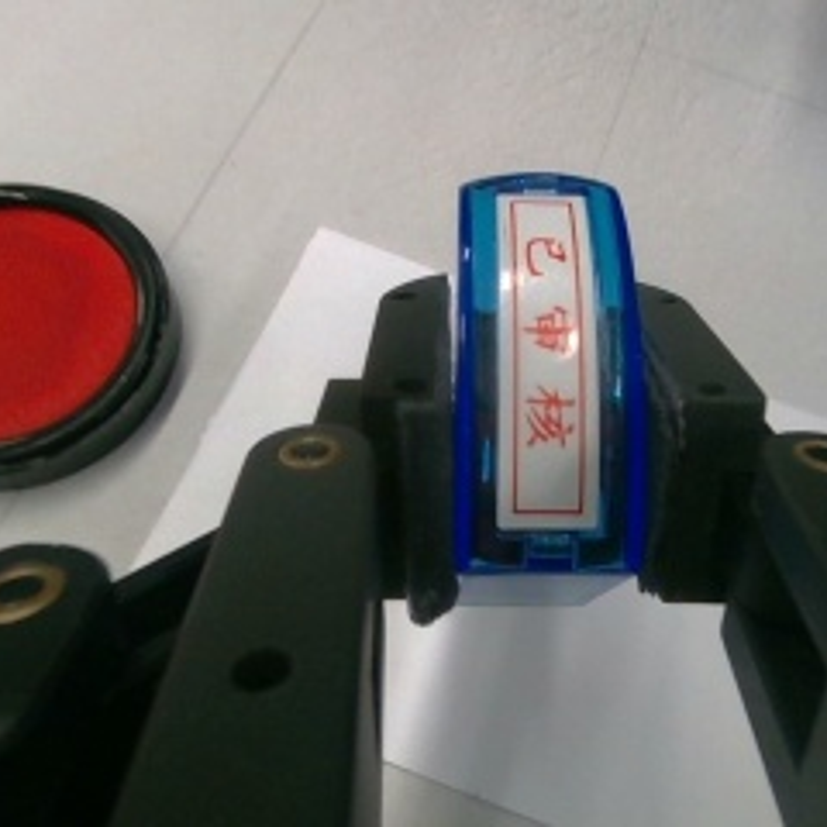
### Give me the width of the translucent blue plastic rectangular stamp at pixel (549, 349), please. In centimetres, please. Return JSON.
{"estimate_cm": 2.3}

